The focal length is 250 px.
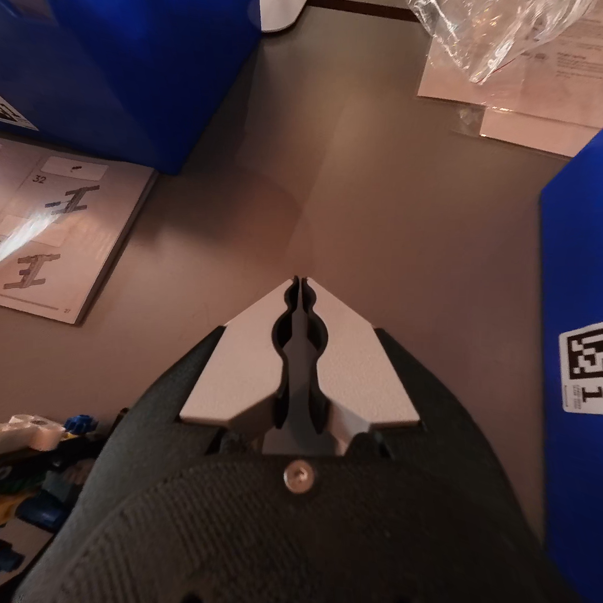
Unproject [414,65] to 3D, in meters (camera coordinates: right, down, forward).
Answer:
(0.103, -0.217, 0.232)

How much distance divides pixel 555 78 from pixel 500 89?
50 mm

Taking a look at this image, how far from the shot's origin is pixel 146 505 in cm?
4.6

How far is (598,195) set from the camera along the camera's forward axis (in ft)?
0.430

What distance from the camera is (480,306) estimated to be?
0.157m

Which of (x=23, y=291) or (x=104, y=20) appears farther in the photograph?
(x=23, y=291)

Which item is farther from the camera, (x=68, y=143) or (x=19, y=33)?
(x=68, y=143)

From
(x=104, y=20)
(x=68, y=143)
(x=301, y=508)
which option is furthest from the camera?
(x=68, y=143)

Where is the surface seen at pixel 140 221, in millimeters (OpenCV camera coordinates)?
(-118, -59, 185)

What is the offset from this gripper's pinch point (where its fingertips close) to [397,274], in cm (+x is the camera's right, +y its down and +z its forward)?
(6.3, -0.3, 1.4)

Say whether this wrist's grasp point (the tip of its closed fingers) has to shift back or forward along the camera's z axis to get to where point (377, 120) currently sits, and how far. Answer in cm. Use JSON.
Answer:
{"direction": "forward", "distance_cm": 5.9}

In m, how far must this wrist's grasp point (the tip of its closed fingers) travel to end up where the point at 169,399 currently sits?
0.100

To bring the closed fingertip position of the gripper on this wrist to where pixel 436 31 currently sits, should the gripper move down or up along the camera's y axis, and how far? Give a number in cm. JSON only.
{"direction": "up", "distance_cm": 24.3}

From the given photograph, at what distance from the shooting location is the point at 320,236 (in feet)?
0.581

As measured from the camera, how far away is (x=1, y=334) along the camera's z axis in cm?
16.0

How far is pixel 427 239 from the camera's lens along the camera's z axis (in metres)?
0.174

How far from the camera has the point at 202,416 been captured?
6.4cm

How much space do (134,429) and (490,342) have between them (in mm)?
177

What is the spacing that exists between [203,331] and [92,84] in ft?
0.469

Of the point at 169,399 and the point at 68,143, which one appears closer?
the point at 169,399

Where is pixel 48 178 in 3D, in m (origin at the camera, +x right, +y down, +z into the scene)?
(-0.196, -0.095, 0.195)

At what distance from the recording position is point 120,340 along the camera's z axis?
0.514ft

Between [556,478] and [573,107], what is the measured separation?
279mm

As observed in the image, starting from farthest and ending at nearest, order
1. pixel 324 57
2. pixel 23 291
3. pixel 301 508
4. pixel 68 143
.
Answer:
pixel 324 57, pixel 68 143, pixel 23 291, pixel 301 508

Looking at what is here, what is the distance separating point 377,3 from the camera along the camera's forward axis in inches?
10.41

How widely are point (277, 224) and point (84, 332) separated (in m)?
0.143

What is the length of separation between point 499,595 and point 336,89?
11.71 inches
